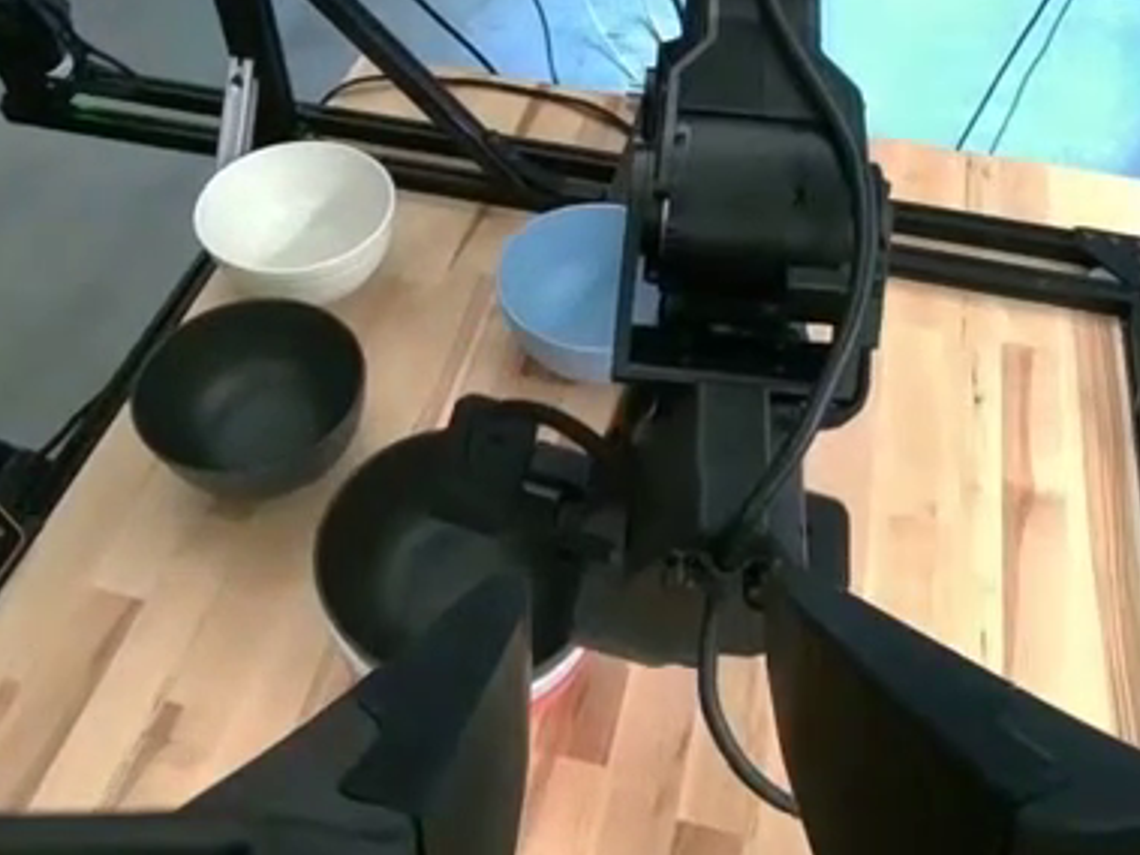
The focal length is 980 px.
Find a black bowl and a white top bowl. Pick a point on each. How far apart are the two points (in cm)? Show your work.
Black bowl: at (245, 404), depth ≈ 68.7 cm
White top bowl: at (299, 200), depth ≈ 79.8 cm
Offset across the image ≈ 17.1 cm
Depth offset = 79.8 − 68.7 = 11.1 cm
Total distance = √(offset across the image² + depth offset²) = √(17.1² + 11.1²) = 20.4 cm
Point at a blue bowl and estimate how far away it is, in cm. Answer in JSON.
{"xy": [560, 263], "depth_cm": 75.8}
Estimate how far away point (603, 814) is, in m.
0.552
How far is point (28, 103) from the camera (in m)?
0.919
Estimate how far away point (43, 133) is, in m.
2.253
